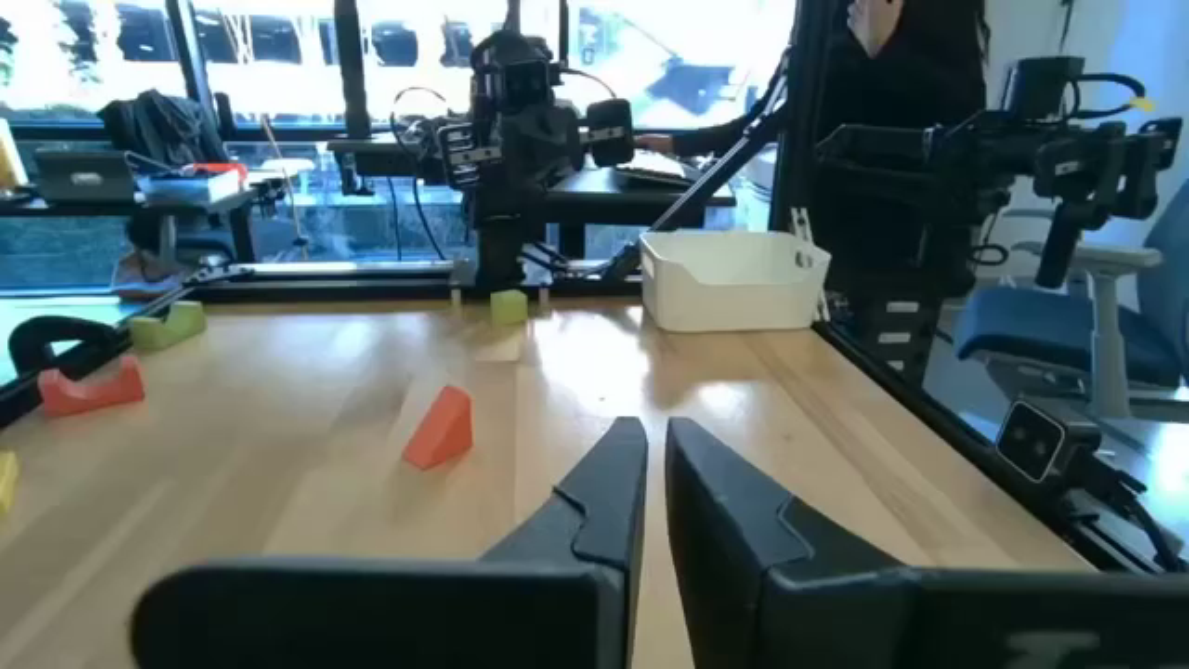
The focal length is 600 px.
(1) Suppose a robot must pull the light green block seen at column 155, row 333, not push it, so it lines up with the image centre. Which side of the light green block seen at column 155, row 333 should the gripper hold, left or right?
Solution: right
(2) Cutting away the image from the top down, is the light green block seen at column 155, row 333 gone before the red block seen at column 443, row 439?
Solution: yes
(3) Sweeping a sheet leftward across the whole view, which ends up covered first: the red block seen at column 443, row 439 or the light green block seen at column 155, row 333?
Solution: the red block
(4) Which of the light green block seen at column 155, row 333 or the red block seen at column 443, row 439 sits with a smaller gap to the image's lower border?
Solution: the red block
